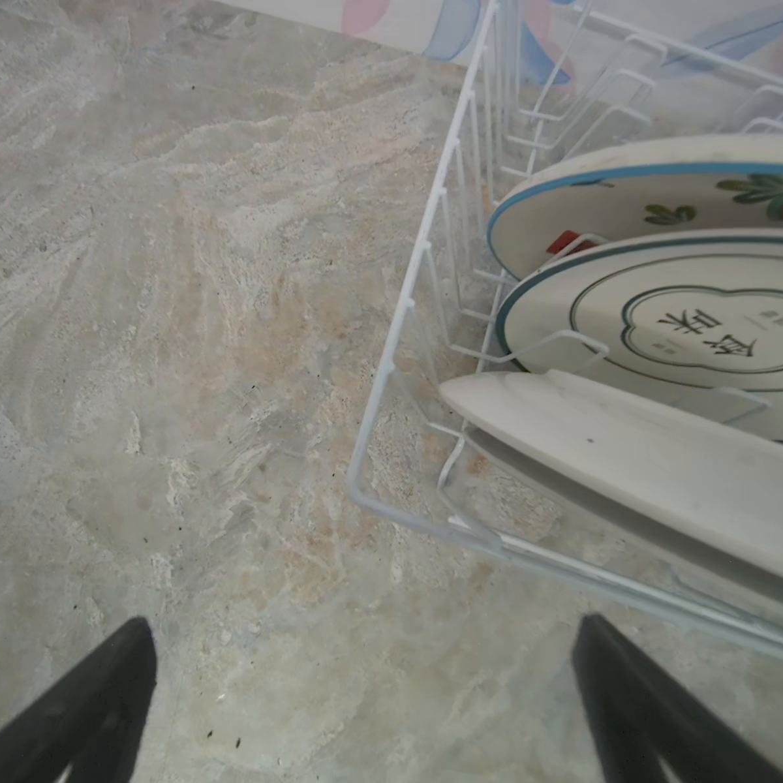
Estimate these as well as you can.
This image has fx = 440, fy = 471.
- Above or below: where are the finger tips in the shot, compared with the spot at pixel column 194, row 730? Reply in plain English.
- The finger tips appear above the spot at pixel column 194, row 730 in the shot.
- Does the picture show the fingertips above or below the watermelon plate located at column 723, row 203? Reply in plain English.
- In the picture, the fingertips are below the watermelon plate located at column 723, row 203.
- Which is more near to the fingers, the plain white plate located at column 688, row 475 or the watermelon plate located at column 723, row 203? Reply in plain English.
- The plain white plate is the nearer one.
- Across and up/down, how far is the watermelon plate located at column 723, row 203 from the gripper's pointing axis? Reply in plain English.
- Move 13.2 cm to the right and 7.3 cm up.
